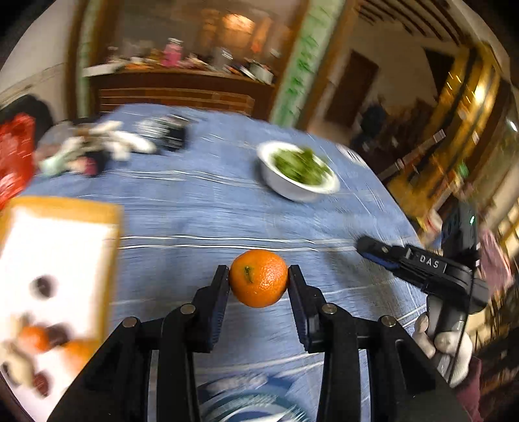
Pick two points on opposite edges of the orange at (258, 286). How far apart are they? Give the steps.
Physical span ~ 3.6 cm
Edge pixels: (258, 249), (258, 308)
Apparent span = 308 - 249 = 59 px
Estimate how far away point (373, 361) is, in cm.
5.0
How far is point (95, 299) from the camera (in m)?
0.141
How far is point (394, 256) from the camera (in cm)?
17.2
